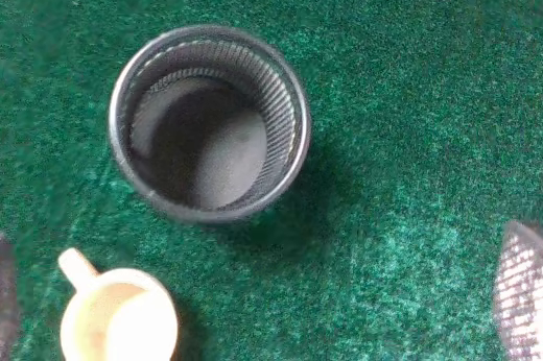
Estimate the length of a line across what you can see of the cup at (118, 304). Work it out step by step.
Actual size ≈ 5.2 cm
Edge pixels: (68, 304), (173, 304)
Size in the image = 173 - 68 = 105 px
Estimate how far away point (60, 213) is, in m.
0.36
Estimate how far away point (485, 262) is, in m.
0.39
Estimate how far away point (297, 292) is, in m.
0.37
